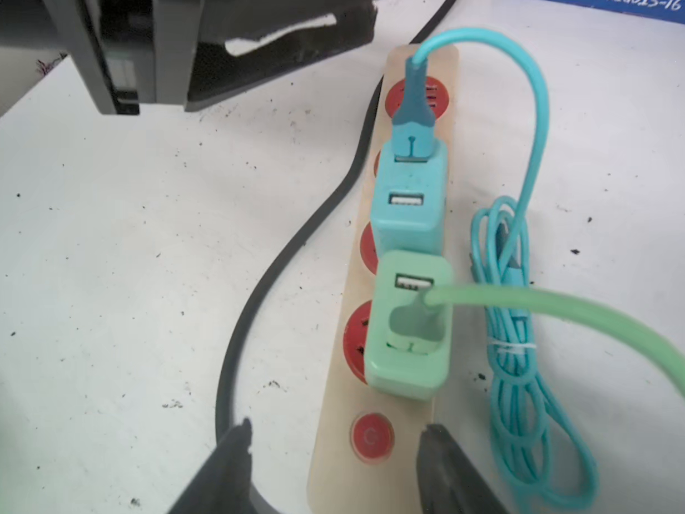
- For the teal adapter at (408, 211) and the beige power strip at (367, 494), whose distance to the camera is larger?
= beige power strip
